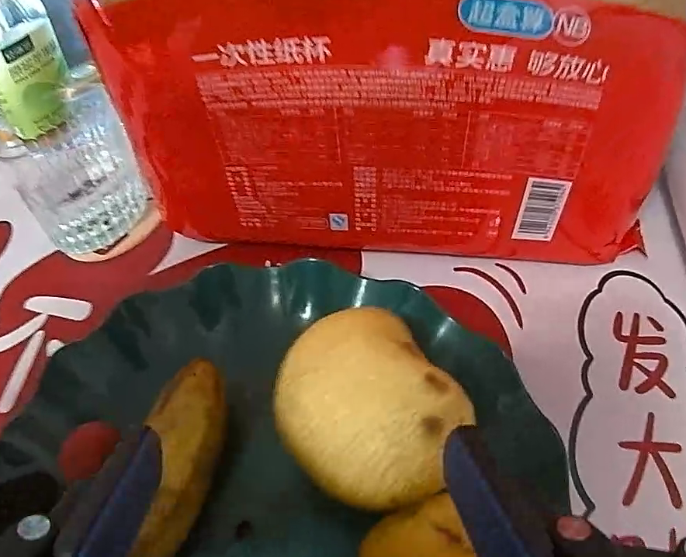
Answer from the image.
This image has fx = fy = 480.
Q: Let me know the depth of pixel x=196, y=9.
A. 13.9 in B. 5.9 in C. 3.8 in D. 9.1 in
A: B
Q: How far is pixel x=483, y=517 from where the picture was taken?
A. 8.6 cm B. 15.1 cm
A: A
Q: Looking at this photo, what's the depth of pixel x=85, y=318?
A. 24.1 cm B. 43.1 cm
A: A
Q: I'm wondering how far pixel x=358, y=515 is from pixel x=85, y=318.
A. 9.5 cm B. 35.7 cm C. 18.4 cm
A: C
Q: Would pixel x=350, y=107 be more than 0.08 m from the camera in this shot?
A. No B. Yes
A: B
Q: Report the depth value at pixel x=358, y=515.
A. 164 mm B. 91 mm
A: A
